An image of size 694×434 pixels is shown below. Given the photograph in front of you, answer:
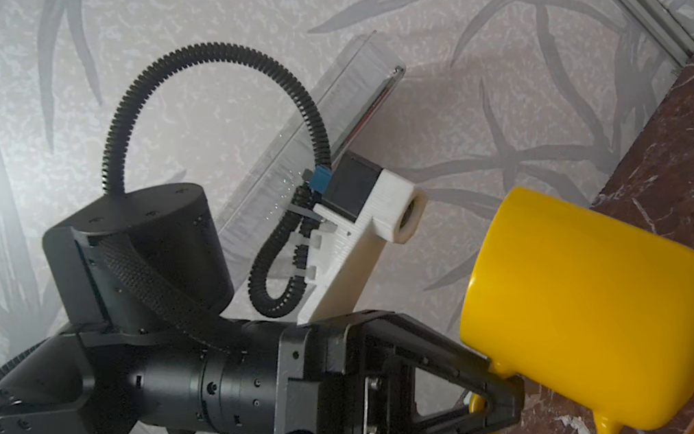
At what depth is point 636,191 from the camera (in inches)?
20.84

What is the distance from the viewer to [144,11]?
0.64 meters

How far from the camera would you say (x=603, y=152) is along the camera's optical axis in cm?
66.0

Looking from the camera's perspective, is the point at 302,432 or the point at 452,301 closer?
the point at 302,432

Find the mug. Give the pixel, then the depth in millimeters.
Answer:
(585,301), 172 millimeters

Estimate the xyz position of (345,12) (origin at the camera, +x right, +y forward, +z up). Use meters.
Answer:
(0.002, 0.634, 0.260)

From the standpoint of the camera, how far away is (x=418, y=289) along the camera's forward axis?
0.69m

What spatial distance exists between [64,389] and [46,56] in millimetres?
510

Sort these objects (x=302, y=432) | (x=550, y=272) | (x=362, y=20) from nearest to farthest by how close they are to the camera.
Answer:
(x=550, y=272), (x=302, y=432), (x=362, y=20)

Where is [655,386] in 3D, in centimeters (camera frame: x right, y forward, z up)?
(11.9, 16.0, -6.2)

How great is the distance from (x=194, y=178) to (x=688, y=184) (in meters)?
0.61

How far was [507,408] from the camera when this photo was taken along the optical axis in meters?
0.21

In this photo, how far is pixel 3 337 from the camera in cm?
69.8

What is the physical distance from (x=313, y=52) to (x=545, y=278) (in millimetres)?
532

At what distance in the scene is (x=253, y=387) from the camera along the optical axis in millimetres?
244

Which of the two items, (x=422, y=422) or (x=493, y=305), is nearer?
(x=493, y=305)

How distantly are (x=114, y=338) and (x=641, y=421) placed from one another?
250 millimetres

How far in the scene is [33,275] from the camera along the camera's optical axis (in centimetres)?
68.7
